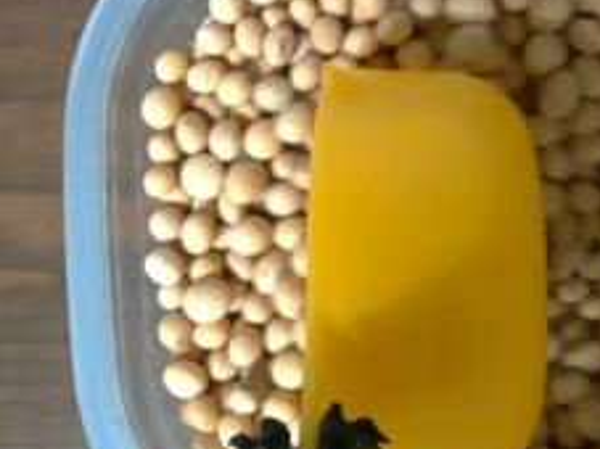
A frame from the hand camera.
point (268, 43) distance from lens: 15 cm
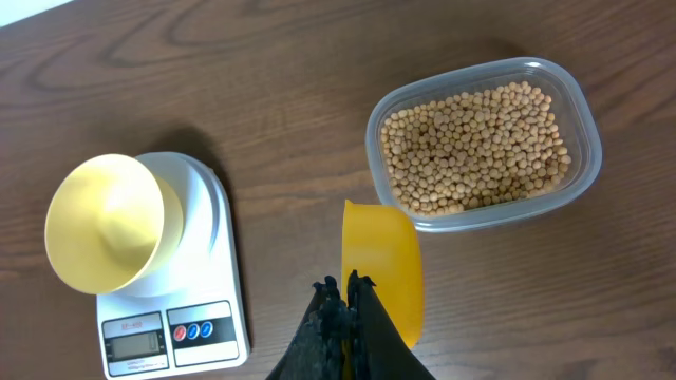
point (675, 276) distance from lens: 28 cm
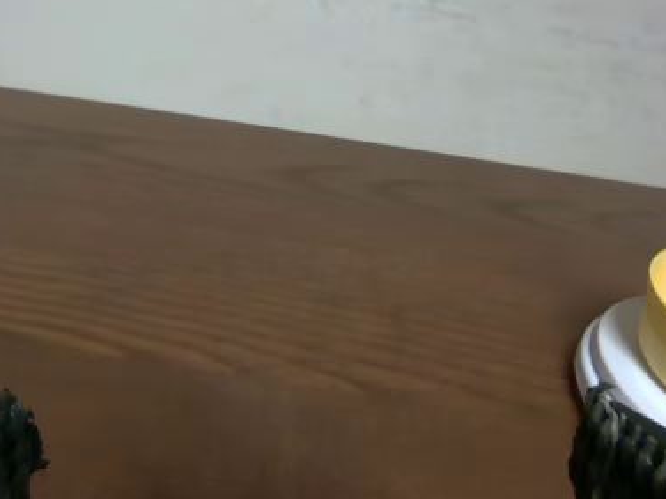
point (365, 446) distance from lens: 29 cm
